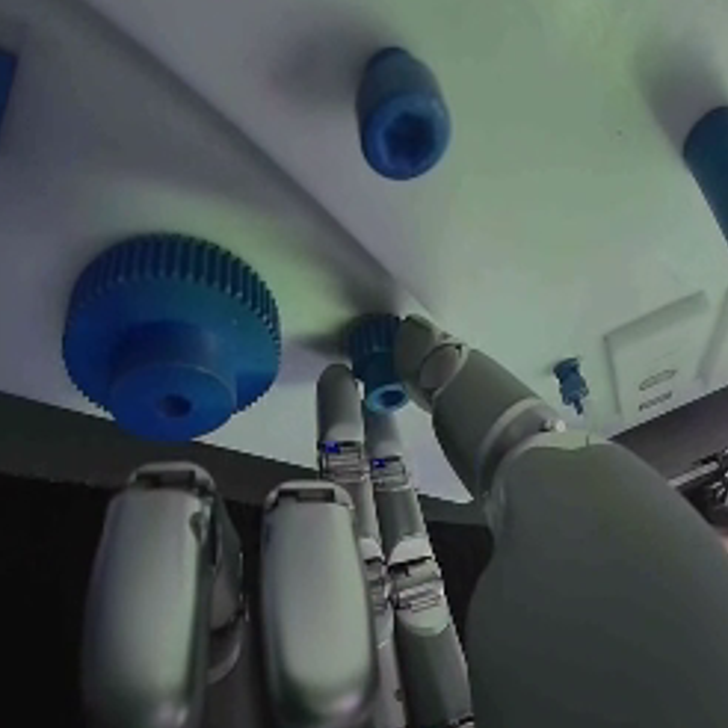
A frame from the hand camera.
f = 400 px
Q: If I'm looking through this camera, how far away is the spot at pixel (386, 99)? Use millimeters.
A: around 54 millimeters
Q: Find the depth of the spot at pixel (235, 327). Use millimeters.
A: around 106 millimeters
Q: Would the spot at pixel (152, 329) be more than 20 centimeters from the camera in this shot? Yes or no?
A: no
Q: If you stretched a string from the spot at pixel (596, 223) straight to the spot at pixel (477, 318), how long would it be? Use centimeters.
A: around 4.7 centimeters
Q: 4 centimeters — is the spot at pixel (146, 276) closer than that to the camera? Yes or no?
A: no
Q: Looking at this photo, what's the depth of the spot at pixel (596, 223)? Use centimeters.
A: around 9.6 centimeters
